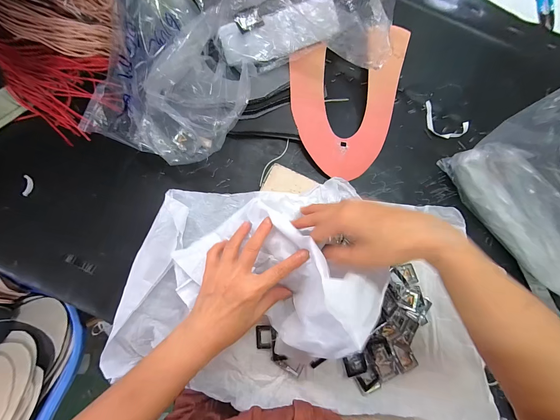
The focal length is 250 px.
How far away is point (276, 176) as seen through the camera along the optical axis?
392 millimetres

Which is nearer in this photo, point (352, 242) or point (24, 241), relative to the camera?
point (352, 242)

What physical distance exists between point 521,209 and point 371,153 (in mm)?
233

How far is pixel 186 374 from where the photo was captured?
0.853ft

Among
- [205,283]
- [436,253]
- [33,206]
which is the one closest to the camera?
[436,253]

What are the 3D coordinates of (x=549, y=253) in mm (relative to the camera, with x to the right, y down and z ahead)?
(391, 63, 368)

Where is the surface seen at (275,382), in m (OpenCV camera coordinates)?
(-0.006, 0.224, 0.327)

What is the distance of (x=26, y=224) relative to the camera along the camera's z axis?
0.37 m

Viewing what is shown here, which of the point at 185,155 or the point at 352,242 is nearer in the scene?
the point at 352,242

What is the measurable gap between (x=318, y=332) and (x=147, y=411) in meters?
0.18

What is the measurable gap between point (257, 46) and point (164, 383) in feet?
1.51

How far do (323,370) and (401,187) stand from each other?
1.011ft

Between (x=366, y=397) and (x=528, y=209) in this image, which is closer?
(x=366, y=397)

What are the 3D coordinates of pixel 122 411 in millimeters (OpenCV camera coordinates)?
(-146, 186, 233)

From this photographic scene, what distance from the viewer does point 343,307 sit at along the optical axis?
239mm

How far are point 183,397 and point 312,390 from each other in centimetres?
23.4

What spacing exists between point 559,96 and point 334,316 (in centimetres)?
36.2

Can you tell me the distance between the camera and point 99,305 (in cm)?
35.5

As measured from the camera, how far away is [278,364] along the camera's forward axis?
332 millimetres

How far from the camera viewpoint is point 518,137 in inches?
13.42

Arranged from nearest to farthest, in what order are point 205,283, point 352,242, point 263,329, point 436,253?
point 436,253 → point 352,242 → point 205,283 → point 263,329

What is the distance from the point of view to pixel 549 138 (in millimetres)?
301

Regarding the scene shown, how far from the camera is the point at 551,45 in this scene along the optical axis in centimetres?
42.9
